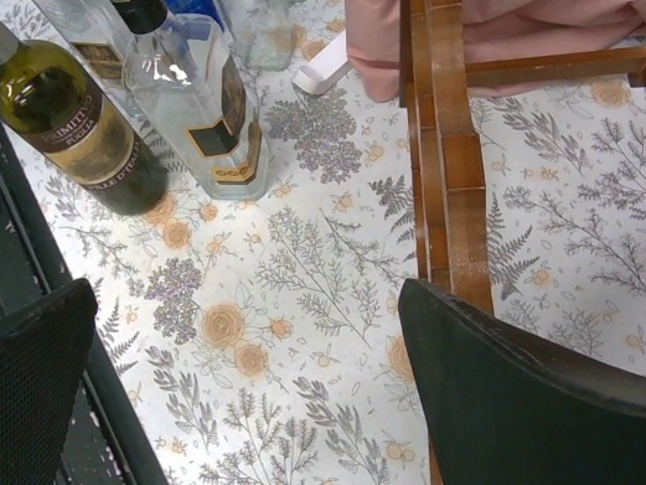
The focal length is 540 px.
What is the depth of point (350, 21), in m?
0.46
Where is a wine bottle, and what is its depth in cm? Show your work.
Pixel: (51, 102)
Opposite edges: (7, 123), (68, 52)
Size in pixels = sqrt((68 - 7)^2 + (123 - 52)^2) = 94 px
Physical size: about 7.0 cm
Depth = focal length * physical size / size in pixels = 540 * 7.0 / 94 = 40.2 cm
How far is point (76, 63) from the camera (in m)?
0.41
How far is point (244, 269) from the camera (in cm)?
51.0
